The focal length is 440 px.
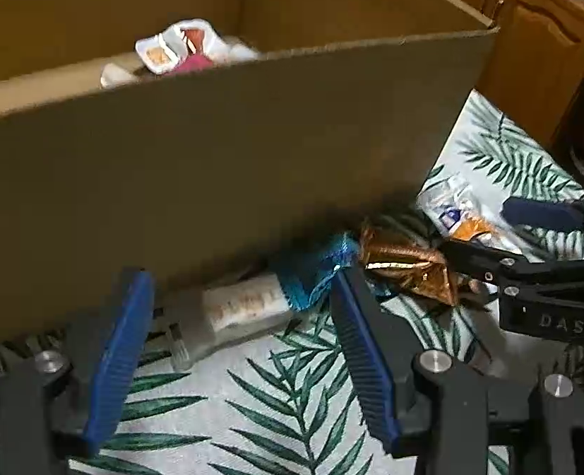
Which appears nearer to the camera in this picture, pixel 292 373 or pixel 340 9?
pixel 292 373

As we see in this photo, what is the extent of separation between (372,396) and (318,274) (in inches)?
4.37

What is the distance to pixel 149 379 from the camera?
0.172 metres

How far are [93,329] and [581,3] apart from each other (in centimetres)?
140.3

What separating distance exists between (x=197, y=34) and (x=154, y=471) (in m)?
0.302

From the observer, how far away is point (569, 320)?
0.511 feet

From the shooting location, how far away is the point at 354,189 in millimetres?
208

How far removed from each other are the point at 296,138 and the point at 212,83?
0.154 ft

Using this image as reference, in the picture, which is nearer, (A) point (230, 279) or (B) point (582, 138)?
(A) point (230, 279)

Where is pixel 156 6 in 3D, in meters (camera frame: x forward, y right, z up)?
(0.297, -0.106, 0.182)

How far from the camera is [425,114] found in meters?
0.190

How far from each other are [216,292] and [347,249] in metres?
0.063

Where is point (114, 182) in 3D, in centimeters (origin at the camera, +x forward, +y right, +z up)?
(12.0, -5.2, 1.5)

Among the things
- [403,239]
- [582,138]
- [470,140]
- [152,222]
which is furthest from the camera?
[582,138]

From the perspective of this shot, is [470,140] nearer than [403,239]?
No

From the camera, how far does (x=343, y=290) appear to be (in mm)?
113

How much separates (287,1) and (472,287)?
0.786ft

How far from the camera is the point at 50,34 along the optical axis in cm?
26.4

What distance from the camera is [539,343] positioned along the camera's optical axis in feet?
0.714

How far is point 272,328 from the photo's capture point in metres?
0.200

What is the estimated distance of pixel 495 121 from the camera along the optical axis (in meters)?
0.352

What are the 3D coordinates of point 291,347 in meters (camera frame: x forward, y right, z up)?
(0.196, 0.000, -0.051)

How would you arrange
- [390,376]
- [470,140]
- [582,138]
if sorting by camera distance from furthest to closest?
[582,138] → [470,140] → [390,376]
